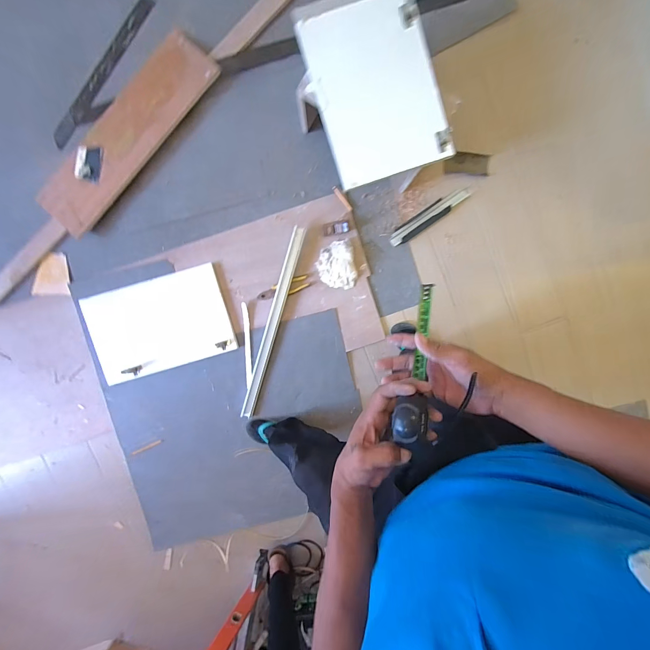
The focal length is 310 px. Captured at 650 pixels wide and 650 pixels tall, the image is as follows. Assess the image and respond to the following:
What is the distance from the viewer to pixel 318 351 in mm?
1219

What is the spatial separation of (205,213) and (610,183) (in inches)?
60.03

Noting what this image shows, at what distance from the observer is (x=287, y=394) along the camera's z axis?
123.2 centimetres

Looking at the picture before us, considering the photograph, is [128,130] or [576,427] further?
[128,130]

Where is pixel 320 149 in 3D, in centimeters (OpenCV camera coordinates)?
(-1.5, -65.0, 115.8)

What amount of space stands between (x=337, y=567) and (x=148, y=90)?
1454 millimetres

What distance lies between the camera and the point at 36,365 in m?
1.189

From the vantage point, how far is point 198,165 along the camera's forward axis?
3.812 ft

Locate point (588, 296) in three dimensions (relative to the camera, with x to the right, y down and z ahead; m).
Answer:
(1.051, -0.114, 1.246)

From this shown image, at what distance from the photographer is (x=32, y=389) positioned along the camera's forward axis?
3.857ft

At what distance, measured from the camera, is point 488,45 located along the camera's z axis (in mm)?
1120

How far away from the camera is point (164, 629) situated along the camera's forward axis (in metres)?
1.284

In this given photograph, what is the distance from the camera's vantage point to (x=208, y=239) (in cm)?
119.7

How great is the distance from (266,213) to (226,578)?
1.460m

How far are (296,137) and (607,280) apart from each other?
1.327m

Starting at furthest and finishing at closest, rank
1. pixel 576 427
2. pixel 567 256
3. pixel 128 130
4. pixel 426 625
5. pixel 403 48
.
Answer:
1. pixel 567 256
2. pixel 128 130
3. pixel 403 48
4. pixel 576 427
5. pixel 426 625

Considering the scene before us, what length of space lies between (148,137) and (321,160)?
623 millimetres

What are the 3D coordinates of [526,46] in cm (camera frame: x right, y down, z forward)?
(72.2, -99.8, 111.9)

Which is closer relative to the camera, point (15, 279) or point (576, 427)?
point (576, 427)

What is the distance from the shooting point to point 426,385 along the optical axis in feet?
1.333

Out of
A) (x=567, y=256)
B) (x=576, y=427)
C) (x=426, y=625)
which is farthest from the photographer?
(x=567, y=256)

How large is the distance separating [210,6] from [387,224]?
1019 millimetres

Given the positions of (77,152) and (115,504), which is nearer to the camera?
(77,152)
